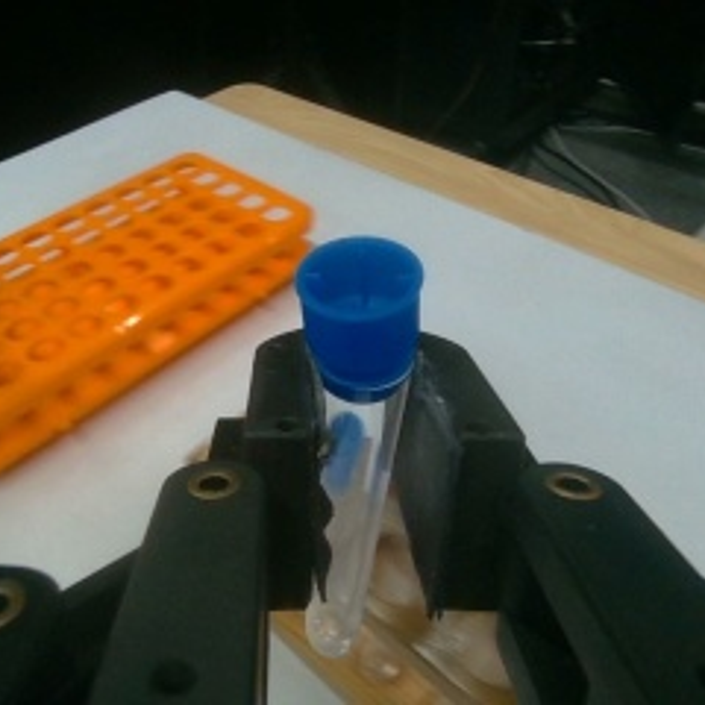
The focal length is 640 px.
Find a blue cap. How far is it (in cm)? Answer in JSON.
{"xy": [359, 274], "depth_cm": 7.0}
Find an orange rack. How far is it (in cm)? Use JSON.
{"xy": [74, 304], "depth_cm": 33.5}
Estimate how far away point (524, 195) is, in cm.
51.2
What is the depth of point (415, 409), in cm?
8.3
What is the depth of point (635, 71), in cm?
175.2
